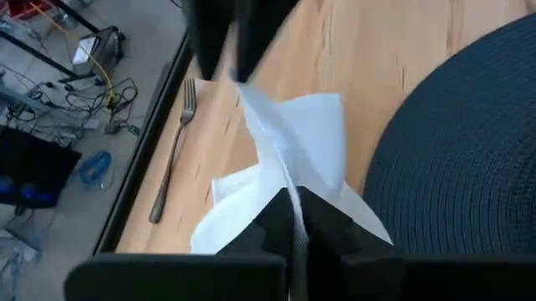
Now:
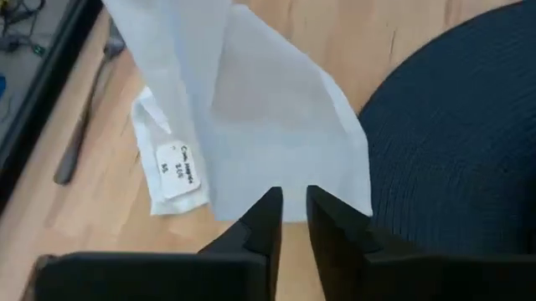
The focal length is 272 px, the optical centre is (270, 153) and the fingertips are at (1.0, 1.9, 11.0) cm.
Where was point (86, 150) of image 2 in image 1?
[170, 196]
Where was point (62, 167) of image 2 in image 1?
[153, 211]
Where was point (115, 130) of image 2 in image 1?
[190, 178]
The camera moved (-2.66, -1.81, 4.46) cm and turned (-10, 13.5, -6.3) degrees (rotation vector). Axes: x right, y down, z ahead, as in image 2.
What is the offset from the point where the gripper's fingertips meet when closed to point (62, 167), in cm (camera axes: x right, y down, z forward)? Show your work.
Same point in image 1: (153, 211)
Lens distortion: small
With the camera's turn undone = (153, 211) rotated by (10, -13.5, 6.3) degrees = (66, 149)
Disparity in y = 149 - 167 = -18 px
Pixels from centre = 149 - 153 = -4 px
Depth = (focal length * move down - pixels from centre * move ahead) / disparity = (272 * (-1.81) - (-4) * 4.46) / (-18) = (-492.32 - (-17.84)) / (-18) = -474.48 / (-18) = 26.4 cm
Right of the camera: about -20.5 cm
Down from the camera: about 1.4 cm
From the fingertips = (right, down, depth) - fingertips = (-20.5, 1.4, 26.4) - (1.0, 1.9, 11.0) = (-21.5, -0.5, 15.4) cm
Would the fingertips close on that exact spot? no
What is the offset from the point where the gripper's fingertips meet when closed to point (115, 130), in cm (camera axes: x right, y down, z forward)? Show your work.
Same point in image 1: (190, 178)
Lens distortion: small
With the camera's turn undone = (190, 178) rotated by (10, -13.5, 6.3) degrees = (114, 117)
Disparity in y = 117 - 130 = -13 px
Pixels from centre = 117 - 153 = -36 px
Depth = (focal length * move down - pixels from centre * move ahead) / disparity = (272 * (-1.81) - (-36) * 4.46) / (-13) = (-492.32 - (-160.56)) / (-13) = -331.76 / (-13) = 25.5 cm
Right of the camera: about -14.7 cm
Down from the camera: about -2.1 cm
From the fingertips = (right, down, depth) - fingertips = (-14.7, -2.1, 25.5) - (1.0, 1.9, 11.0) = (-15.7, -4.0, 14.5) cm
Would the fingertips close on that exact spot? no
